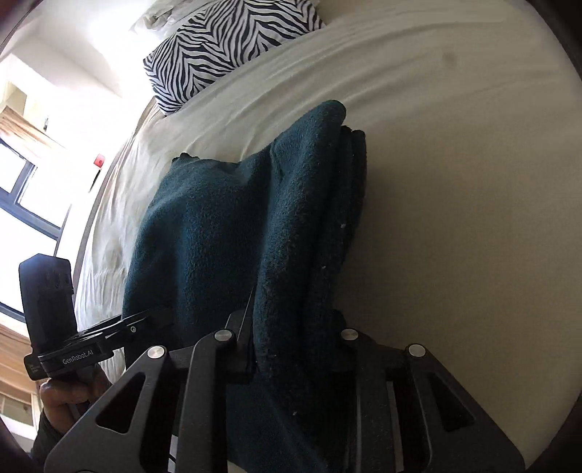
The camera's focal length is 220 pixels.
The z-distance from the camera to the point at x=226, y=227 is 15.3 centimeters.
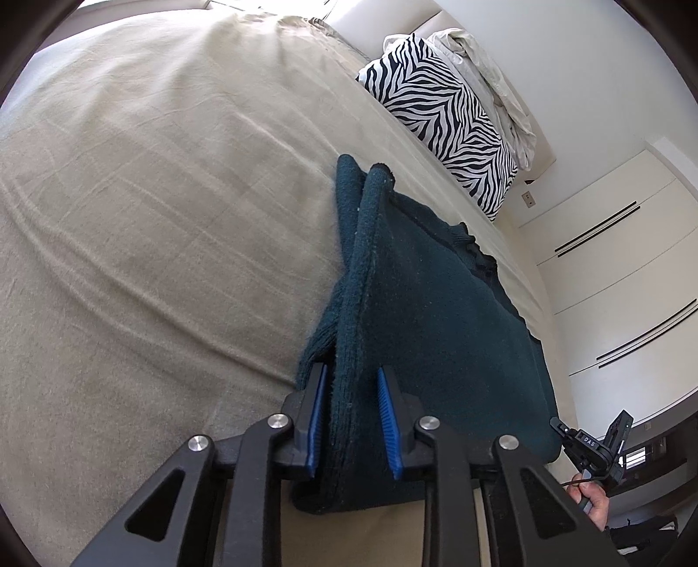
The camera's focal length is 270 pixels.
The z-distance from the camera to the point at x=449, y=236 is 29.3 centimeters.
